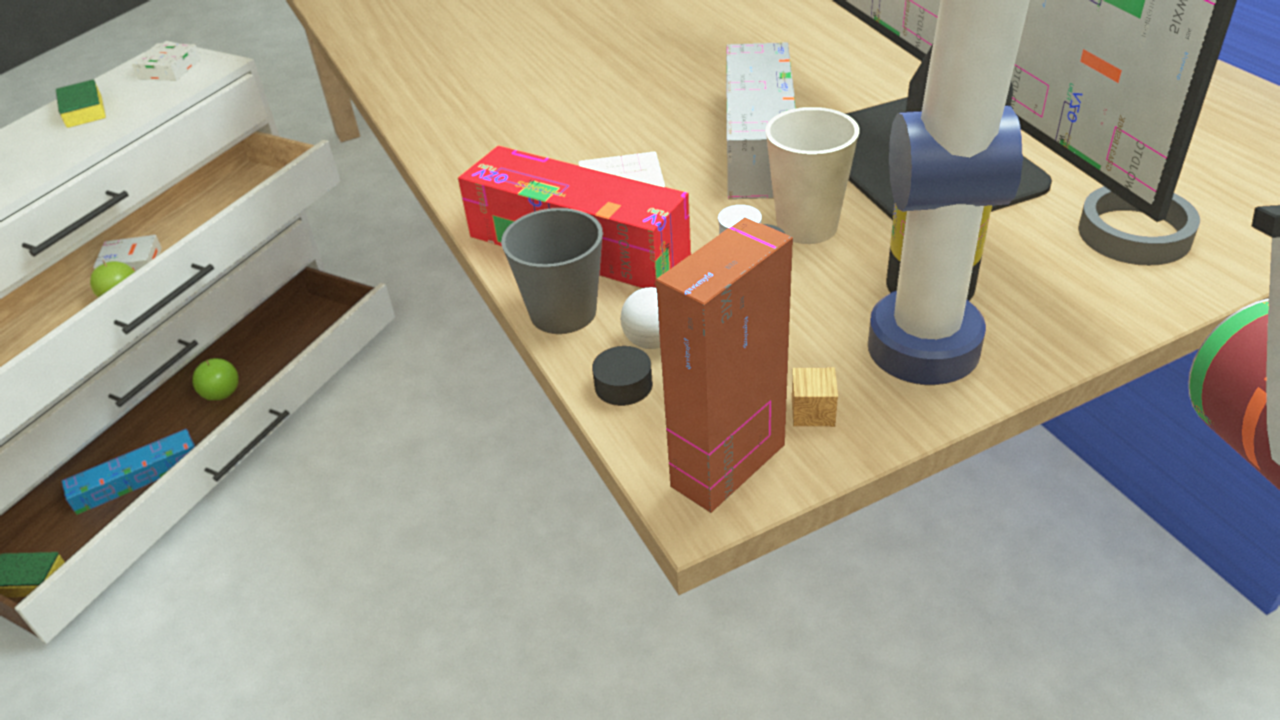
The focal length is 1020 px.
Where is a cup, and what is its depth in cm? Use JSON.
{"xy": [562, 284], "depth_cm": 82.6}
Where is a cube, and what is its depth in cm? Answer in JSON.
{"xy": [814, 397], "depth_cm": 75.0}
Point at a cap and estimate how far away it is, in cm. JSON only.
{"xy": [622, 375], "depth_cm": 79.4}
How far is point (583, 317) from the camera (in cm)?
86.6
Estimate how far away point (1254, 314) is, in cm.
33.3
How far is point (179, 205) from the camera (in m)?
1.765
